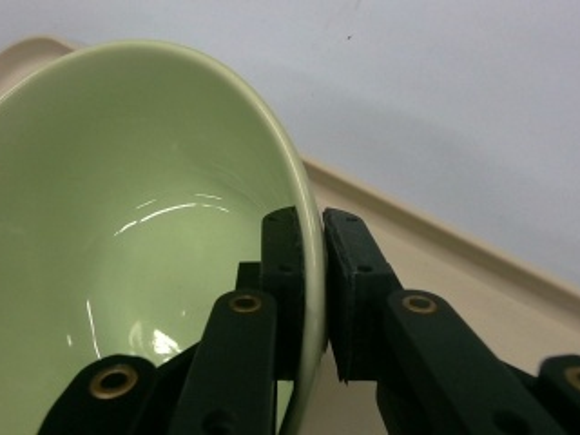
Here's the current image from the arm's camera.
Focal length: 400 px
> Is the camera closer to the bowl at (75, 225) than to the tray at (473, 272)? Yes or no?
Yes.
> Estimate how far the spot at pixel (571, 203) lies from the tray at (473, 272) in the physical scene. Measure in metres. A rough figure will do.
0.04 metres.
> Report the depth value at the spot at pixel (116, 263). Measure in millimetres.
133 millimetres.
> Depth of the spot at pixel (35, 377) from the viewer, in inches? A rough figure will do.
5 inches.
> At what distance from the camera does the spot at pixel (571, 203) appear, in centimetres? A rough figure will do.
14 centimetres.
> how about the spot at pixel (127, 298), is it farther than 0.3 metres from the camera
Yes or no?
No.
